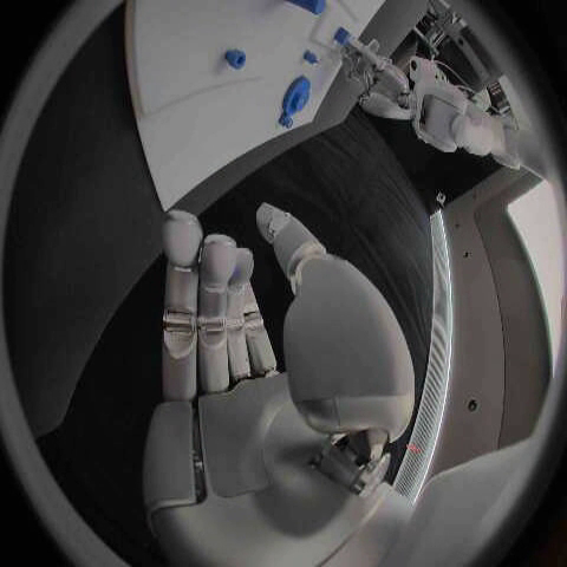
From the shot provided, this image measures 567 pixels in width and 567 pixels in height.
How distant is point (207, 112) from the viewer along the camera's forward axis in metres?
0.118

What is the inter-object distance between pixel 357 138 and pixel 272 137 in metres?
1.863

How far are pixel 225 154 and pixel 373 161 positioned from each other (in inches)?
77.74

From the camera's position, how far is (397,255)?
46.52 inches

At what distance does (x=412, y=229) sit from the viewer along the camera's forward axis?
1.483m

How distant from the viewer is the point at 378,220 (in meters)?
1.163

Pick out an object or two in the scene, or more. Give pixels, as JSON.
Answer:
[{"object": "task board", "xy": [207, 106]}]

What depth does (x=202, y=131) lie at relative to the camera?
0.132 m

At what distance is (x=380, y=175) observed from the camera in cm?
142.4

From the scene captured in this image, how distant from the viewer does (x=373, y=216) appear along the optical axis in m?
1.141

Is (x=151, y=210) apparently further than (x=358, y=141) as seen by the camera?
No

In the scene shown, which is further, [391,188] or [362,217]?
[391,188]

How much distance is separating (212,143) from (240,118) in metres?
0.047

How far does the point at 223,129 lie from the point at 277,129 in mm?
134

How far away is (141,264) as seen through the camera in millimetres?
181

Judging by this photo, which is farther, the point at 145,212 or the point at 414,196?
the point at 414,196

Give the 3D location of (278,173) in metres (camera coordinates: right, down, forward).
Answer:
(-0.007, -0.514, 0.853)

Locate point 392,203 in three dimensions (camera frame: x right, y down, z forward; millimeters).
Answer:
(1216, -676, 1375)
